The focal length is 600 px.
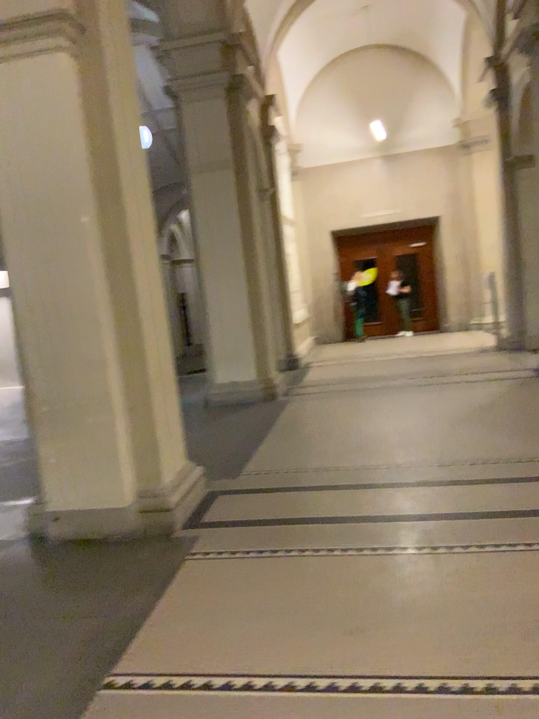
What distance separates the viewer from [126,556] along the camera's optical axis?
11.9 feet

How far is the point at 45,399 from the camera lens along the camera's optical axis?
3.86 metres

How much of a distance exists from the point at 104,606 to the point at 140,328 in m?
1.77

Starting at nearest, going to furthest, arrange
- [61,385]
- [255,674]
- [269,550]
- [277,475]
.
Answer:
[255,674] < [269,550] < [61,385] < [277,475]

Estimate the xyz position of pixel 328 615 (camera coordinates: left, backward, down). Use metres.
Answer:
(-0.26, -2.70, 1.16)

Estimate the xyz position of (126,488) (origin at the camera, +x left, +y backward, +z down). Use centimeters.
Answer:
(94, -390, 85)

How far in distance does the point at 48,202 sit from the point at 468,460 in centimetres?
347

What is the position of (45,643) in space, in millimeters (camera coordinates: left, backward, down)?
(1039, -2770, 1316)

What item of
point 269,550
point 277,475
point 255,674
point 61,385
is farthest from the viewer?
point 277,475

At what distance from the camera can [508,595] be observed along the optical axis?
2715mm

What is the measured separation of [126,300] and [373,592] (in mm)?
2341

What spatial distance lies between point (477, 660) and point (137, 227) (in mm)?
3123

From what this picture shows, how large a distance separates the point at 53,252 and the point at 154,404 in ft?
3.92

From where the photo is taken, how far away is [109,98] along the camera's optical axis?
12.4ft

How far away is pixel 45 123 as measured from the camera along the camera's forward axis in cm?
362

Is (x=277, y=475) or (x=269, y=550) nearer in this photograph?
(x=269, y=550)

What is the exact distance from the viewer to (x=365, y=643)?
2.46m

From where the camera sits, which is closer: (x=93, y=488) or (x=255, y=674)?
(x=255, y=674)

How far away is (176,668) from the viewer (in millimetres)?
2428

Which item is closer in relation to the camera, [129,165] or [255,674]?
[255,674]

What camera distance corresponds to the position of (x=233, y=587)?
10.0 ft

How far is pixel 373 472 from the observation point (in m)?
4.57

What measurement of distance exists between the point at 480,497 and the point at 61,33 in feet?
12.6
